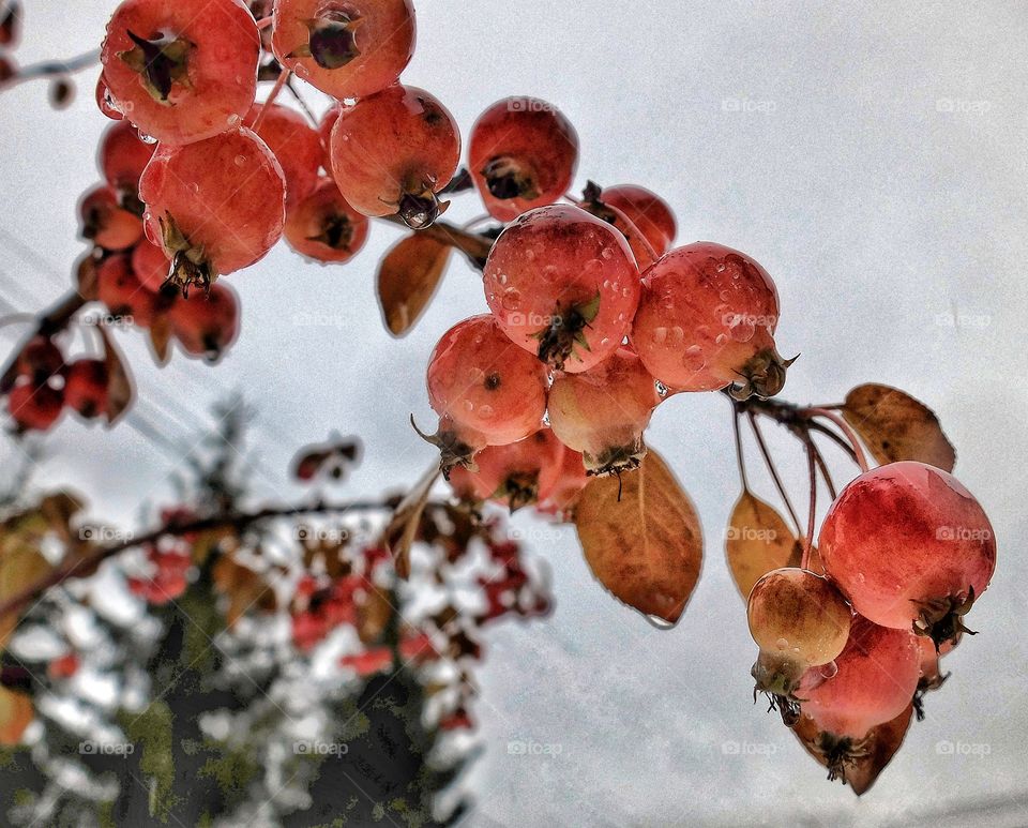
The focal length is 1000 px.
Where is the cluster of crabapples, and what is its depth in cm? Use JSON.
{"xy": [591, 346], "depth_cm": 11.8}
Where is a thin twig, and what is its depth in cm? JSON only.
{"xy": [774, 471], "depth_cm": 16.2}
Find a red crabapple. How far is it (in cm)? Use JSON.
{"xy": [908, 548], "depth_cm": 12.2}
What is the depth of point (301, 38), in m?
0.122
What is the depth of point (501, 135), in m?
0.158
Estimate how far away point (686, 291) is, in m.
0.120
